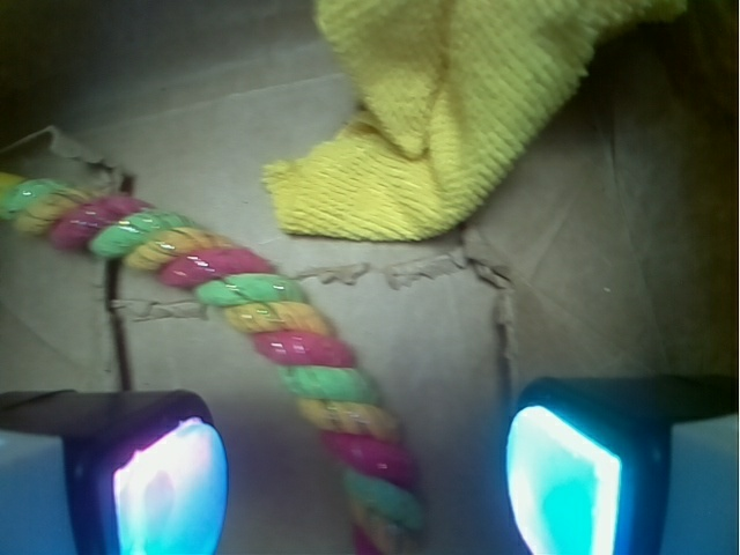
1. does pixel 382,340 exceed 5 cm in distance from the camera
yes
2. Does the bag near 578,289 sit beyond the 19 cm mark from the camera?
no
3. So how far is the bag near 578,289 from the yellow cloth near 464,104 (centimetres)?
6.5 cm
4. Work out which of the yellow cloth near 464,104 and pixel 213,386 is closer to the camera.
the yellow cloth near 464,104
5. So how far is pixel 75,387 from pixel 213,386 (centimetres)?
4.1 cm
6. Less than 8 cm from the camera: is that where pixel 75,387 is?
no
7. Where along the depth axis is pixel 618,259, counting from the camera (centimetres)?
11.0 cm
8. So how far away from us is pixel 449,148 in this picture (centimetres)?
9.2 cm
